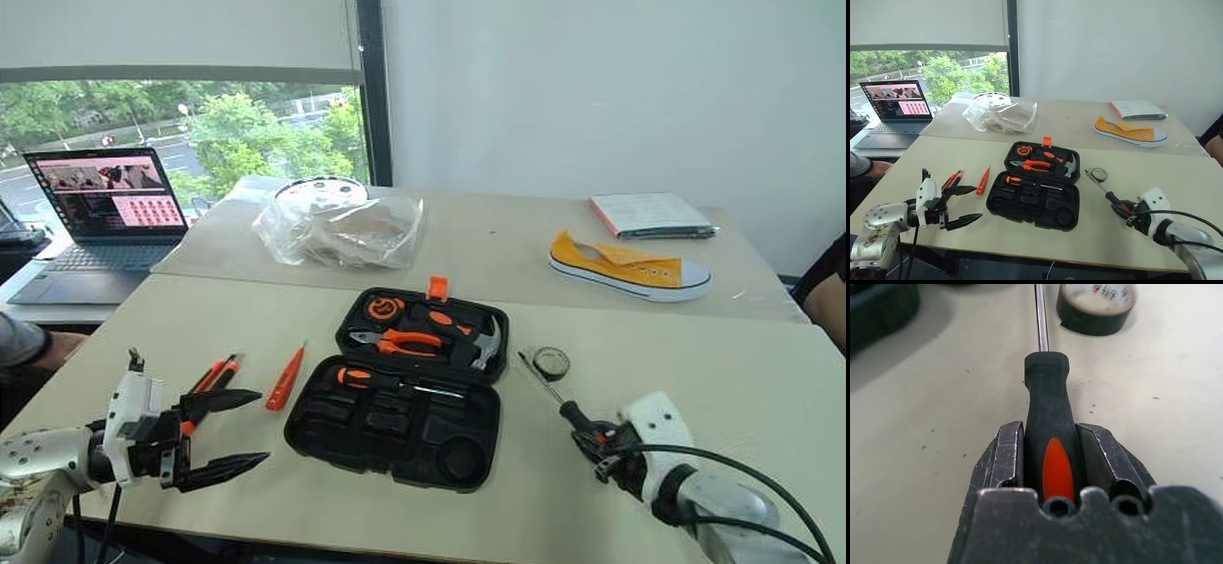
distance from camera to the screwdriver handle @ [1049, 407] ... 3.7 in
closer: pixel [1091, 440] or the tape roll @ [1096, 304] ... pixel [1091, 440]
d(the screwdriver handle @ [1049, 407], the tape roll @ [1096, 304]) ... 3.7 in
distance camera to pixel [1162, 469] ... 4.3 in
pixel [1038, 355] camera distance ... 4.1 in
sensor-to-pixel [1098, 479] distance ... 2.8 in
